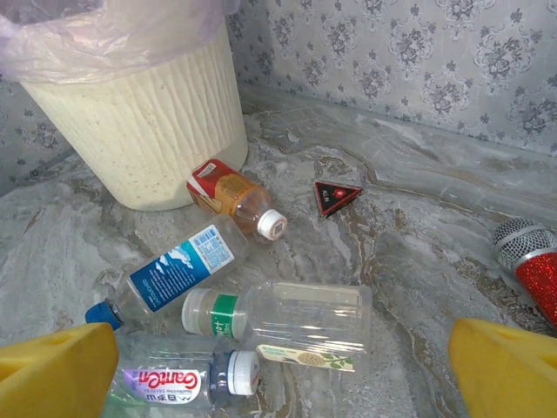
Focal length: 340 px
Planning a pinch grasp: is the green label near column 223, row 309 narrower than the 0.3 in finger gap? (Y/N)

N

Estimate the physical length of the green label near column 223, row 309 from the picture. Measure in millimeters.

33 mm

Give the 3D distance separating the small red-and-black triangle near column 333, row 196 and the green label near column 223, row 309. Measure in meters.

0.200 m

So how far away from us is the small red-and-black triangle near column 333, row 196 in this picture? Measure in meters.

0.418 m

